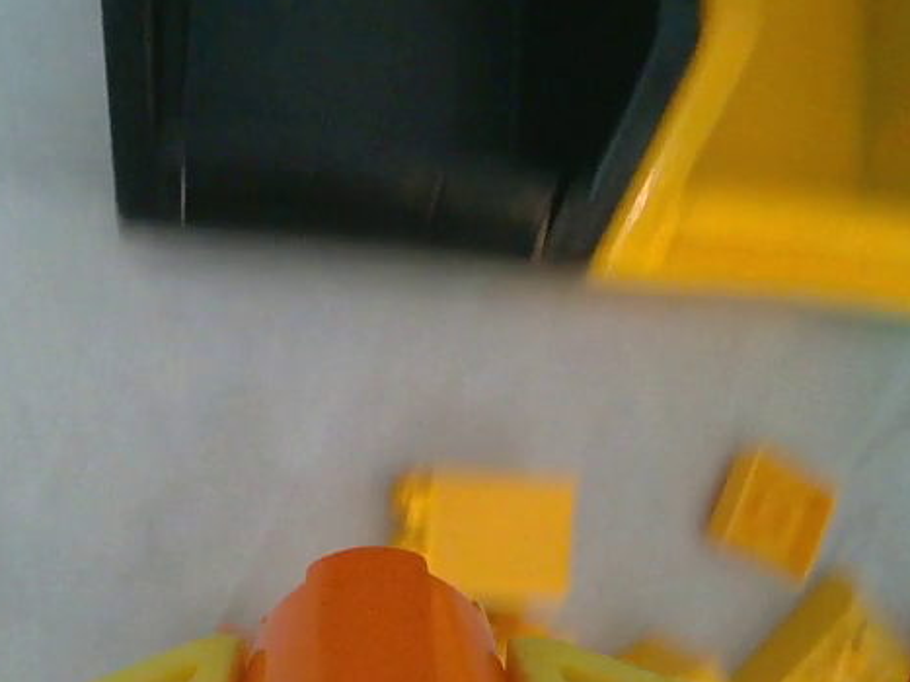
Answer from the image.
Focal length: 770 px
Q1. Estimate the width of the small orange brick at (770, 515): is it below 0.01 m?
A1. no

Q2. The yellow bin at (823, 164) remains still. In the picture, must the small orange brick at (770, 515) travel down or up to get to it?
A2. up

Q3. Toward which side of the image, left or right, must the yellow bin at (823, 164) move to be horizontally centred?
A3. left

